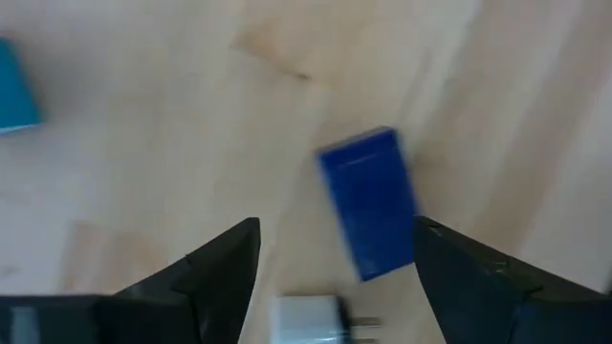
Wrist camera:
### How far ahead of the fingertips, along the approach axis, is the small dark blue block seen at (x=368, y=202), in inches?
0.9 inches

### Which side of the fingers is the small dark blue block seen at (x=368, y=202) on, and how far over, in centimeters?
1.5 centimeters right

